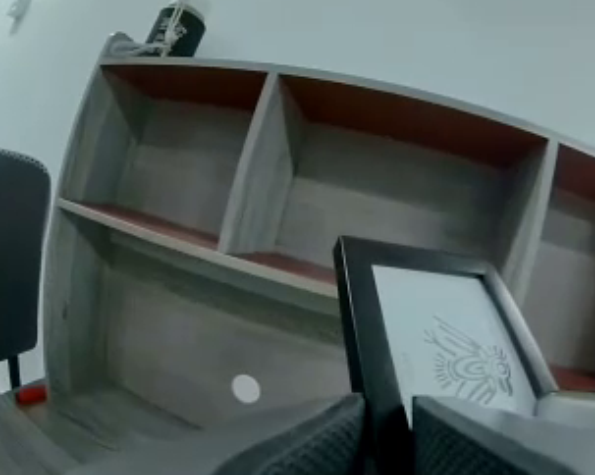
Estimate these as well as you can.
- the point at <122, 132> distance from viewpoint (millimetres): 493
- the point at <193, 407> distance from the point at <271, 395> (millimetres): 159
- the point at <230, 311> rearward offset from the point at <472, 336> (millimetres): 336
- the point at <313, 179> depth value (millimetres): 432
